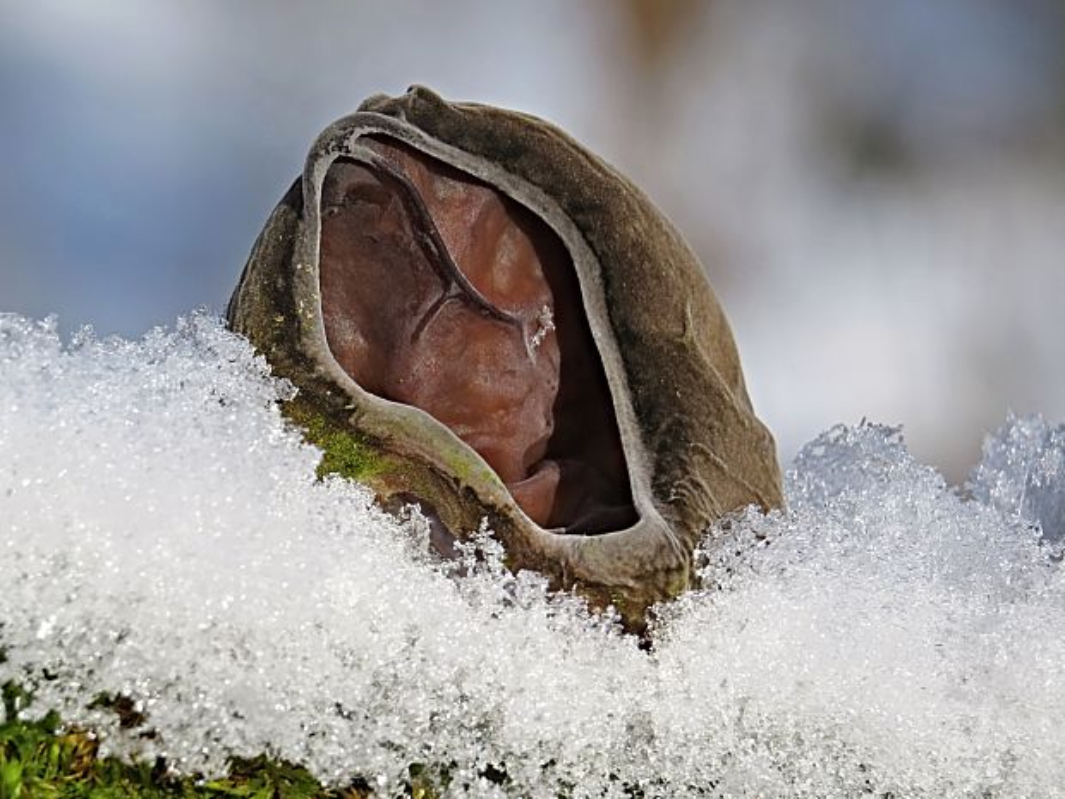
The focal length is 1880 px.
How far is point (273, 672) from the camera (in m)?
0.11
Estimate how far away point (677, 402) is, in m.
0.13
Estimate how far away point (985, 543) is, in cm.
13.8
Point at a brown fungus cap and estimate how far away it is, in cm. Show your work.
Location: (507, 346)
Opposite edges: (306, 165), (708, 521)
Size in the image = sqrt((708 - 306)^2 + (521 - 165)^2) = 537 px
Real size ≈ 3.7 cm
Distance = focal length * real size / size in the image = 1880 * 3.7 / 537 = 13.0 cm
